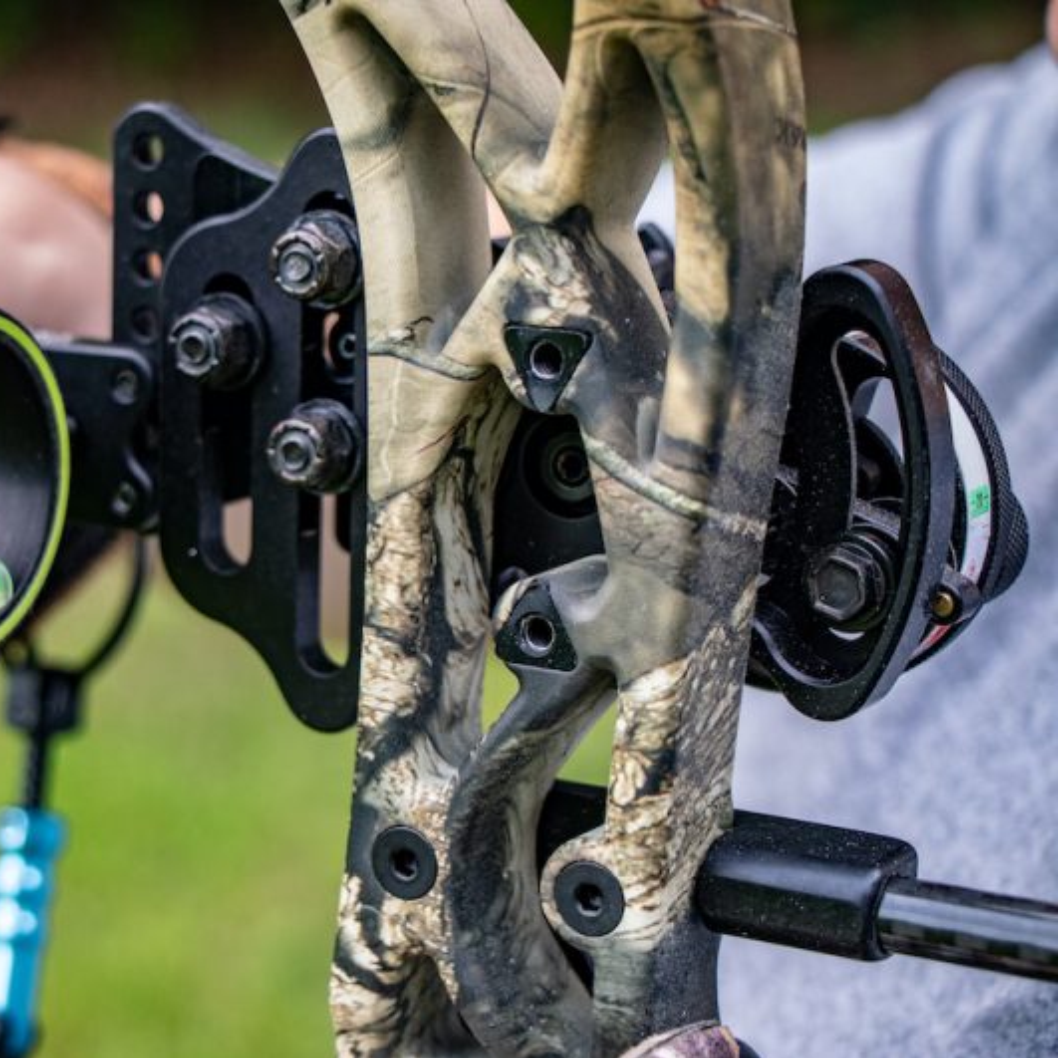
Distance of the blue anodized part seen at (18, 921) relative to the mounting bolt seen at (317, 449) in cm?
13.6 centimetres
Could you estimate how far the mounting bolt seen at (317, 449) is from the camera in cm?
42.9 centimetres
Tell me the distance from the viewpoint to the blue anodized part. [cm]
53.4 centimetres
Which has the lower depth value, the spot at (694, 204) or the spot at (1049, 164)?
the spot at (694, 204)
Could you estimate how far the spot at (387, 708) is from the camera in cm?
41.3 centimetres
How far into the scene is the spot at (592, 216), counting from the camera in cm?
38.8 centimetres
